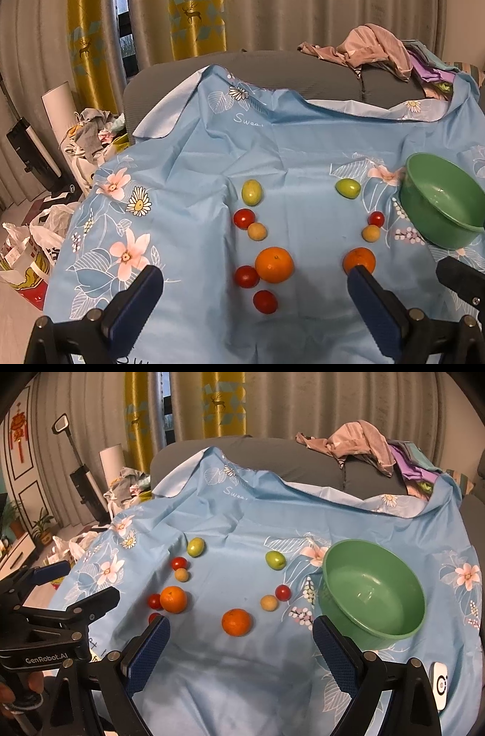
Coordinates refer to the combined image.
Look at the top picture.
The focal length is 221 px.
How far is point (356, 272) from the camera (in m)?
0.099
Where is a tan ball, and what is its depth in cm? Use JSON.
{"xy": [257, 231], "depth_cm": 30.8}
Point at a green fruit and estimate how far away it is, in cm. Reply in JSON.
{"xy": [251, 192], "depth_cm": 35.4}
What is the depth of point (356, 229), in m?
0.324
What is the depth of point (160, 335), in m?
0.210
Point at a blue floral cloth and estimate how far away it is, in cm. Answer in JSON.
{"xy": [286, 142], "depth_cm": 51.4}
